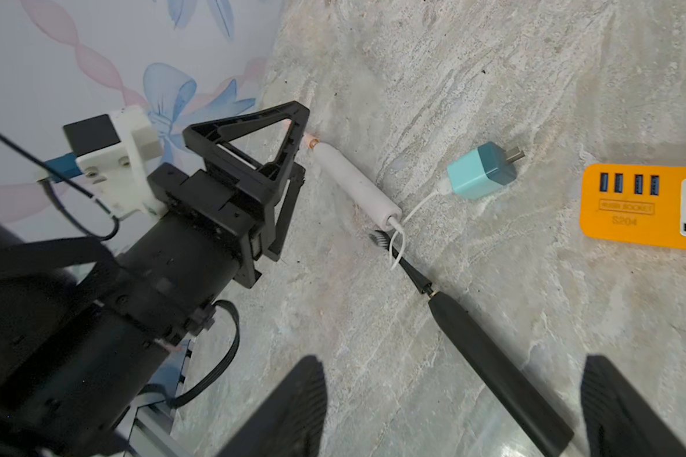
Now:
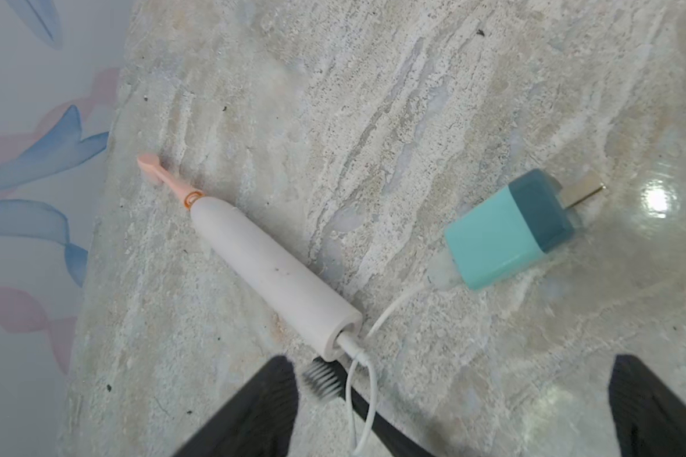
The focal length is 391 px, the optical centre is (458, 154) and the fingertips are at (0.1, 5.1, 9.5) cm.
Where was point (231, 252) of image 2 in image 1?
[336, 172]
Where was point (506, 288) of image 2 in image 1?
[476, 204]
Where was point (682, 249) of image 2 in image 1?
[559, 191]
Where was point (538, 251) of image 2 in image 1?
[485, 177]
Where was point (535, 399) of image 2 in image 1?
[482, 258]
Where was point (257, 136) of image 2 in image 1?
[353, 112]
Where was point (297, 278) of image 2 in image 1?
[369, 188]
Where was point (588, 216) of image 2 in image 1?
[520, 172]
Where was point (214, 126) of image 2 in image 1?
[328, 103]
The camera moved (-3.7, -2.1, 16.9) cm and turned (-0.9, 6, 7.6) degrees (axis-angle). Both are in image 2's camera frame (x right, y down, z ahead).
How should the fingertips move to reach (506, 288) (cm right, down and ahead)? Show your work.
Match in image 1: (476, 204)
Lens distortion: small
Without the rotation = (476, 204) rotated by (0.9, -6, -7.6) degrees = (441, 198)
Shift in y = 198 - 288 = -90 px
Pixels from centre = 198 - 154 = 44 px
Depth = (focal length * move down - pixels from centre * move ahead) / shift = (391 * (-2.1) - 44 * 16.9) / (-90) = (-821.1 - 743.6) / (-90) = -1564.7 / (-90) = 17.4 cm
Right of the camera ≈ 2.1 cm
Down from the camera ≈ 5.6 cm
From the fingertips = (right, down, depth) - fingertips = (2.1, 5.6, 17.4) - (0.1, 5.1, 9.5) = (2.0, 0.5, 7.9) cm
If I closed now, would that point be between the fingertips? no
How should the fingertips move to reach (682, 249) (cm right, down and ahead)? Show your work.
Match in image 1: (559, 191)
Lens distortion: small
Without the rotation = (559, 191) rotated by (0.9, -6, -7.6) degrees = (520, 173)
Shift in x = 520 - 682 = -162 px
Pixels from centre = 520 - 458 = 62 px
Depth = (focal length * move right - pixels from centre * move ahead) / shift = (391 * (-3.7) - 62 * 16.9) / (-162) = (-1446.7 - 1047.8) / (-162) = -2494.5 / (-162) = 15.4 cm
Right of the camera ≈ 8.9 cm
Down from the camera ≈ 3.5 cm
From the fingertips = (right, down, depth) - fingertips = (8.9, 3.5, 15.4) - (0.1, 5.1, 9.5) = (8.8, -1.6, 5.9) cm
If I closed now, would that point be between the fingertips? no
